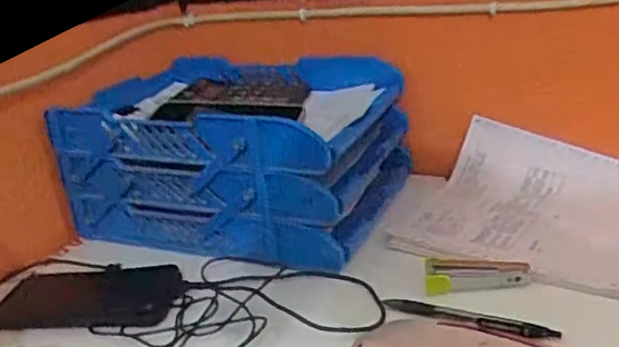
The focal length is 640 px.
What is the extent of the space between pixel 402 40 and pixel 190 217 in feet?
1.25

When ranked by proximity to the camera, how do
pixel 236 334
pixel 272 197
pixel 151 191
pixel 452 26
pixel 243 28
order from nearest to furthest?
pixel 236 334 < pixel 272 197 < pixel 151 191 < pixel 452 26 < pixel 243 28

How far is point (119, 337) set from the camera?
0.56 meters

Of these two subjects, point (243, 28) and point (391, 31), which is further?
point (243, 28)

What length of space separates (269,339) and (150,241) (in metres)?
0.26

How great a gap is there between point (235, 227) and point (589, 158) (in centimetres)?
41.0

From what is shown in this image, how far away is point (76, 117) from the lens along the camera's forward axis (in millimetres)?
685

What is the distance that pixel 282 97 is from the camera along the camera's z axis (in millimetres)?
845

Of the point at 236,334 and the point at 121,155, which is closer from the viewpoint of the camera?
the point at 236,334

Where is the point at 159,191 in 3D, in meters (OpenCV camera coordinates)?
(-0.159, 0.020, 0.686)

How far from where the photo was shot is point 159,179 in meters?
0.68

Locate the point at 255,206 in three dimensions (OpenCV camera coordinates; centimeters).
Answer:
(-5.3, 3.3, 63.8)

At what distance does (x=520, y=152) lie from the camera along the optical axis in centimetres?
74.9

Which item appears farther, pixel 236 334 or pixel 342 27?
pixel 342 27

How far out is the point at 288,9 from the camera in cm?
83.4

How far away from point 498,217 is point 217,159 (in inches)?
11.99

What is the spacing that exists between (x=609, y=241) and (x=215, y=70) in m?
0.53

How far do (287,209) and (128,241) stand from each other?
213 millimetres

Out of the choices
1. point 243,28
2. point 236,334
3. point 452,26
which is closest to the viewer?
point 236,334

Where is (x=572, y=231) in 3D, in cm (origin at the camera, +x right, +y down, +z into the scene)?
(26.7, 5.9, 65.4)

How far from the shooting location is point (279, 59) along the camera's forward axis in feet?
3.02

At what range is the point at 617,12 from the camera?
70.7cm

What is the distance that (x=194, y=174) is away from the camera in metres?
0.66
